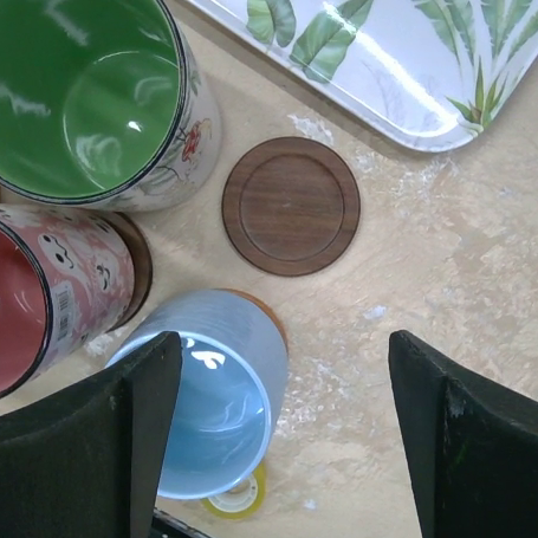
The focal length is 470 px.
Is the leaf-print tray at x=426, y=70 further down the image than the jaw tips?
No.
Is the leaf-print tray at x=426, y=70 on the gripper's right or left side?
right
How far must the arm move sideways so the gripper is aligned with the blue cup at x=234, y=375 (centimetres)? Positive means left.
3
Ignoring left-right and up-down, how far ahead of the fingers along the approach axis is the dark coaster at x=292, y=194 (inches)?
6
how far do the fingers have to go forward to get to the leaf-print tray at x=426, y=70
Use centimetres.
21
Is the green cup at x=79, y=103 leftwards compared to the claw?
Yes.
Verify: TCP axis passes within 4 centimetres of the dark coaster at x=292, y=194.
No.
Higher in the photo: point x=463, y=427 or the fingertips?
The fingertips.
